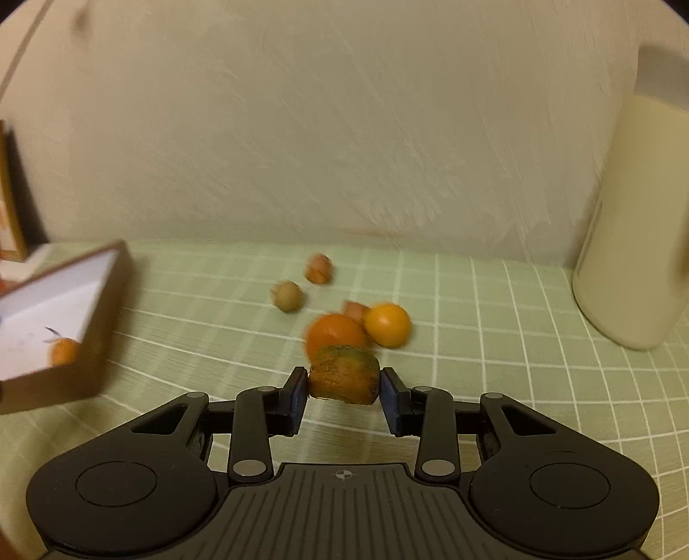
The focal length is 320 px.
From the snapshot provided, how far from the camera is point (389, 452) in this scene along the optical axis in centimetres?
18.2

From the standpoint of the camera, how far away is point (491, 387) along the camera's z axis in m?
0.21

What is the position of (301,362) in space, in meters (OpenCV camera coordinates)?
(-0.032, 0.050, 0.242)

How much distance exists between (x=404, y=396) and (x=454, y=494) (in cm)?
5.3

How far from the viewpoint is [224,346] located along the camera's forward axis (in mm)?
259

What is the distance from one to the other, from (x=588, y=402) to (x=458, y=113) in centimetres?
28.2

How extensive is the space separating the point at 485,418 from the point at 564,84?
1.071ft

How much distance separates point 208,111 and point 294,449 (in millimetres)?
360

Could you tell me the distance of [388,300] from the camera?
29.0 centimetres

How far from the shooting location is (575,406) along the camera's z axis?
18.5cm

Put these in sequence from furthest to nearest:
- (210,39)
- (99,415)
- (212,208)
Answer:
(212,208), (210,39), (99,415)

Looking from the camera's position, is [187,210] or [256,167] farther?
[187,210]

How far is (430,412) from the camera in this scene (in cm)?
8.2

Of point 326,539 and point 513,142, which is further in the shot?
point 513,142

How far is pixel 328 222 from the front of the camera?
37.7 centimetres

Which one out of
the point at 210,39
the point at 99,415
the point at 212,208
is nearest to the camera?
the point at 99,415

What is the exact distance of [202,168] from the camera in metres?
0.36

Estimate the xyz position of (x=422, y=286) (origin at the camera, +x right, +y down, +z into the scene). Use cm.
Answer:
(7.5, -1.0, 30.1)

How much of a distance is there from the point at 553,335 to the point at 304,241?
0.30 metres

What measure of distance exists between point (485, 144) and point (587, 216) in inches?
5.92

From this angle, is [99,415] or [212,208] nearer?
[99,415]

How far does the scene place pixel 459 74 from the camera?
23.7 centimetres

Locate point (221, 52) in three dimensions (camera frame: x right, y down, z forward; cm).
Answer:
(-13.3, -26.9, 26.0)
